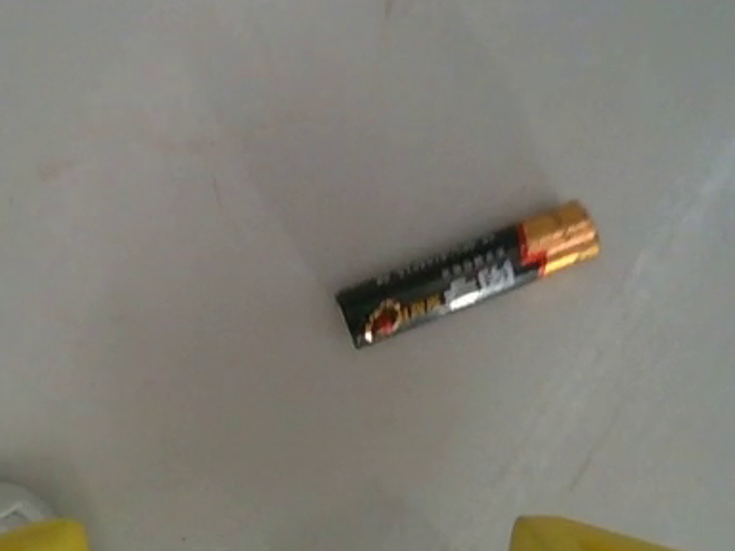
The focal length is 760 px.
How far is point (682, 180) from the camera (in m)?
0.128
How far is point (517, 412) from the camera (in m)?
0.133
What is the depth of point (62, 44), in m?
0.125
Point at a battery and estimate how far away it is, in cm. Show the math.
Position in the image: (448, 282)
Endpoints: (346, 321), (594, 224)
Span in the image = sqrt((594 - 346)**2 + (321 - 224)**2) = 266 px
Actual span ~ 4.4 cm
Distance from the camera = focal length * actual span / span in the image = 760 * 4.4 / 266 = 12.6 cm
